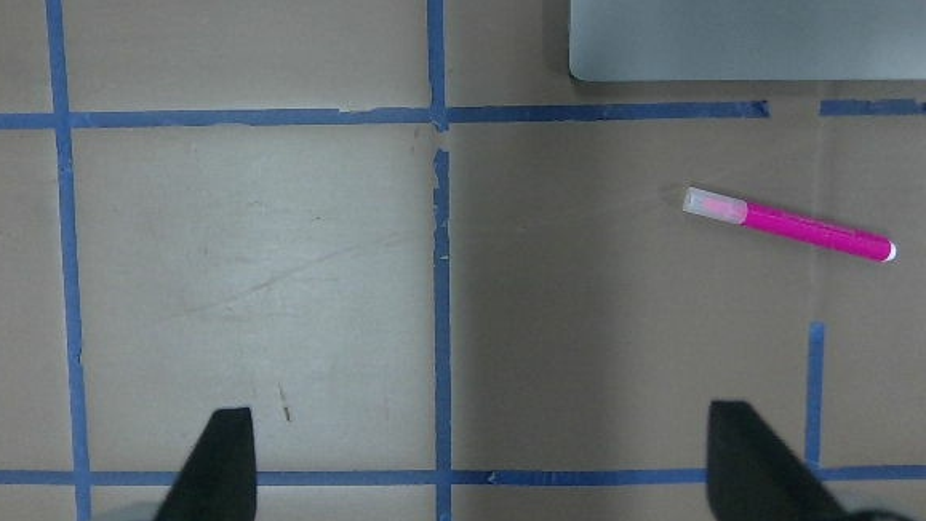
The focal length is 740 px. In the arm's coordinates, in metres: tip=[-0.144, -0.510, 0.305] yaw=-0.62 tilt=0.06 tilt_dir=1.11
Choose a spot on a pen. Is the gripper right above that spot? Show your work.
Pen: pixel (725, 208)
Spot straight below the gripper: (447, 219)
Gap right in the picture ≈ 0.174 m
Gap up in the picture ≈ 0.004 m
Picture right, in the arm's axes = (cos(yaw), sin(yaw)) = (cos(-0.62), sin(-0.62)) = (0.814, -0.581)
Picture up, in the arm's axes = (-sin(yaw), cos(yaw)) = (0.581, 0.814)
Move = gap right · picture right + gap up · picture up = 0.174 · (0.814, -0.581) + 0.004 · (0.581, 0.814) = (0.144, -0.098) m
New position = tip + move = (-0.144, -0.510) + (0.144, -0.098) = (0.000, -0.608) m
Length of the move = √(0.144² + (-0.098)²) = 0.174 m
Lined up (within 0.02 m)? 0.174 ≥ 0.02, so no
